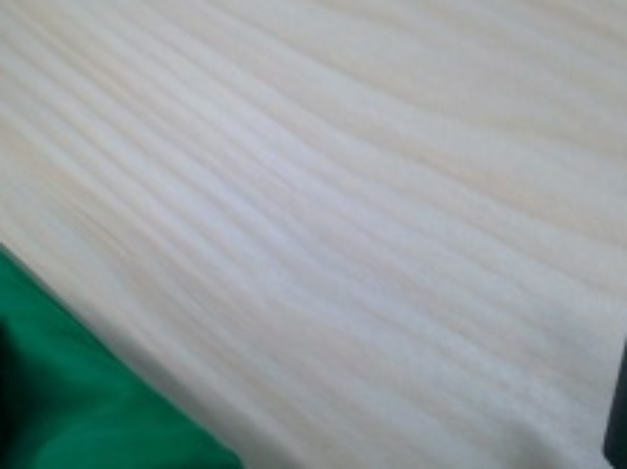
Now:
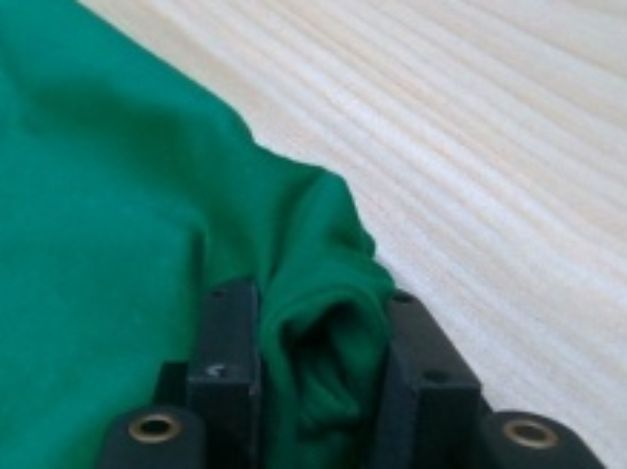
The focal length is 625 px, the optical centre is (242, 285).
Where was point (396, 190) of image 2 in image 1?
[146, 229]
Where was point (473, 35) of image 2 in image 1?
[235, 51]
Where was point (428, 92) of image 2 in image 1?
[185, 118]
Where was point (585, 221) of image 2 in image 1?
[326, 247]
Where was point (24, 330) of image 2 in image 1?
out of view
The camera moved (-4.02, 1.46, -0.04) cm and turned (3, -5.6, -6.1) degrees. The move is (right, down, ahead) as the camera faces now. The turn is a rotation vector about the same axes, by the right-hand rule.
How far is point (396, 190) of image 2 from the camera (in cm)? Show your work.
Match in image 1: (146, 229)
Lens distortion: small
Corrected for the turn = (146, 229) rotated by (-3, 5.6, 6.1) degrees = (213, 256)
Shift in x = 213 - 396 = -183 px
Pixels from centre = 213 - 242 = -29 px
Depth = (focal length * move right - pixels from centre * move ahead) / shift = (625 * (-4.02) - (-29) * (-0.04)) / (-183) = (-2512.5 - 1.16) / (-183) = -2513.66 / (-183) = 13.7 cm
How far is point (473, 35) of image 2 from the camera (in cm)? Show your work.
Match in image 1: (235, 51)
Lens distortion: small
Corrected for the turn = (235, 51) rotated by (-3, 5.6, 6.1) degrees = (319, 90)
Shift in x = 319 - 473 = -154 px
Pixels from centre = 319 - 242 = 77 px
Depth = (focal length * move right - pixels from centre * move ahead) / shift = (625 * (-4.02) - 77 * (-0.04)) / (-154) = (-2512.5 - (-3.08)) / (-154) = -2509.42 / (-154) = 16.3 cm
